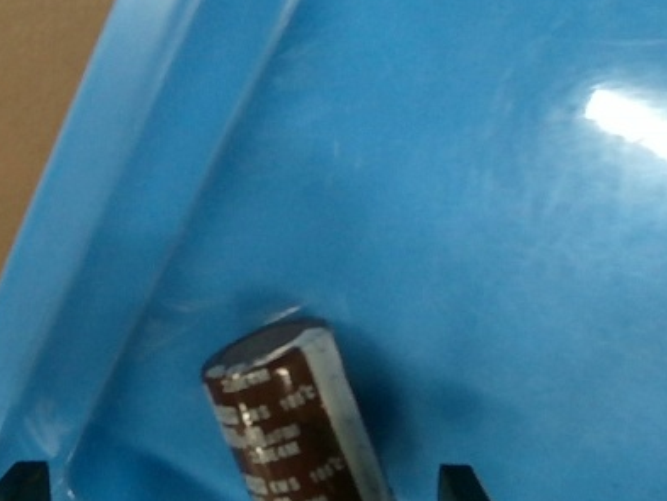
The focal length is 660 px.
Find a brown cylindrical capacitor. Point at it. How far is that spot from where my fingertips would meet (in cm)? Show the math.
Where the fingertips would meet: at (244, 500), depth ≈ 16.4 cm
Brown cylindrical capacitor: at (301, 464), depth ≈ 13.0 cm
Forward = object depth - fingertip depth = 13.0 - 16.4 = -3.4 cm
Right of the fingertips ≈ 1.3 cm
Down from the fingertips ≈ -2.0 cm
Straight-line distance = √(forward² + right² + down²) = √((-3.4)² + 1.3² + (-2.0)²) = 4.2 cm
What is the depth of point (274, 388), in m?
0.128
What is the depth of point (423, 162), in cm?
14.3
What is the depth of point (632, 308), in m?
0.143
